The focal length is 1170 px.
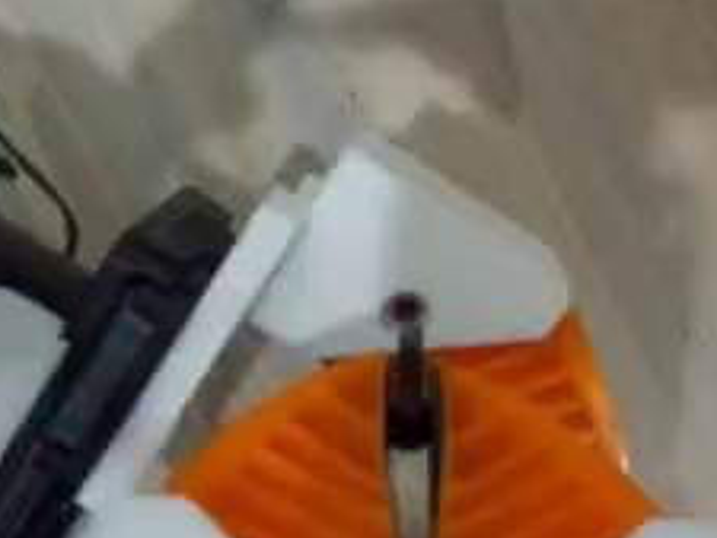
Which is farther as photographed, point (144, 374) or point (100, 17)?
point (100, 17)

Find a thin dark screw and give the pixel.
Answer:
(406,393)

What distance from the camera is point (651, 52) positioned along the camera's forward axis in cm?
38.3

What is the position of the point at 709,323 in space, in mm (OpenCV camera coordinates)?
(121, 19, 398)

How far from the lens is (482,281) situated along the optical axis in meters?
0.223

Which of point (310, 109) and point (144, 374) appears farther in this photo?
point (310, 109)

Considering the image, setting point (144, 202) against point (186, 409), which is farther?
point (144, 202)

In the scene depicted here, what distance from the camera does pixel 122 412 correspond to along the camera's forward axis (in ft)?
0.718

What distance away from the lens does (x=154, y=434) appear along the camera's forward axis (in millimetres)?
219

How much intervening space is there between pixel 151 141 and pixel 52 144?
3.5 centimetres

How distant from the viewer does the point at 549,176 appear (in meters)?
0.395

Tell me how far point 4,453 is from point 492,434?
0.104m

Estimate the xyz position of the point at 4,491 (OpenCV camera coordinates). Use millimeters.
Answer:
(-67, 43, 222)

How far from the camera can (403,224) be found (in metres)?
0.220

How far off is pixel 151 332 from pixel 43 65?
221 mm

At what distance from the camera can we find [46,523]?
23.2 cm

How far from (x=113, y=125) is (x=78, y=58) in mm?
25

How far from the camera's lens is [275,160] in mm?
405
